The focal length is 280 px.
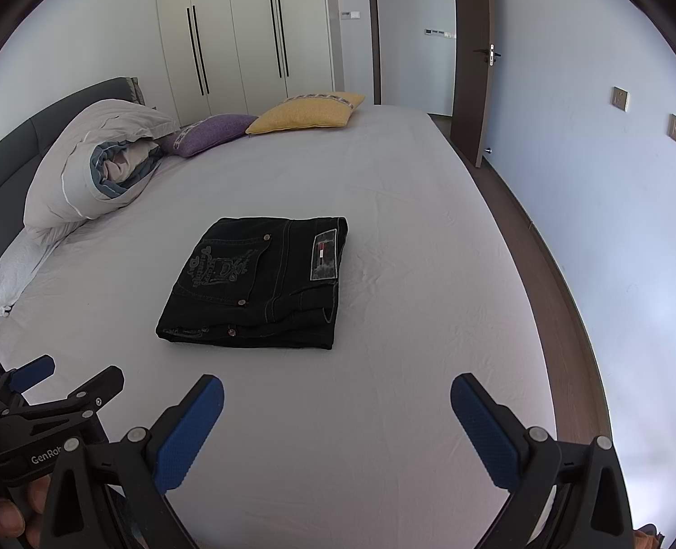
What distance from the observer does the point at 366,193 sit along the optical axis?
1.857ft

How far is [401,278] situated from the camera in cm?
38.5

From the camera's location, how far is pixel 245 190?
2.093ft

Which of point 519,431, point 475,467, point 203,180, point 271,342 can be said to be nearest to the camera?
point 519,431

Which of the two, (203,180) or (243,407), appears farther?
(203,180)

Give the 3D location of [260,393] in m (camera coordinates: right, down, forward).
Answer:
(-0.086, 0.130, 0.280)

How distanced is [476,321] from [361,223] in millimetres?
259

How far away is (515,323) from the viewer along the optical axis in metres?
0.32

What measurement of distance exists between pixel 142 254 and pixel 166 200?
0.840ft

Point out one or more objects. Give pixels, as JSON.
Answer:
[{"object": "open door", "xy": [473, 72]}]

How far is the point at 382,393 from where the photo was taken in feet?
0.89

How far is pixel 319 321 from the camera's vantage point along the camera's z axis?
0.32 meters

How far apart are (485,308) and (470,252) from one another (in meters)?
0.11

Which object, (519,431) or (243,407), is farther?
(243,407)

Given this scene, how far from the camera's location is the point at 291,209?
1.796 ft

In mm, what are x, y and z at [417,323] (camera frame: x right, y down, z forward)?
(98, 60, 330)

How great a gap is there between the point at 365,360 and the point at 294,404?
0.09 m

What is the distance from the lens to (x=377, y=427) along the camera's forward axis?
245 mm
